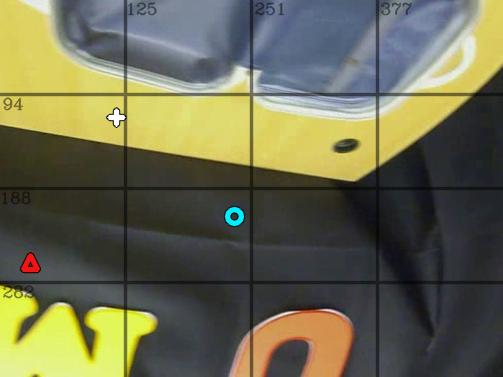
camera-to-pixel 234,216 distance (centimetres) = 60
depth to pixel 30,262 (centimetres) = 41
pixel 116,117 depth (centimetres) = 48
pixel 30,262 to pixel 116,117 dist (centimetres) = 31
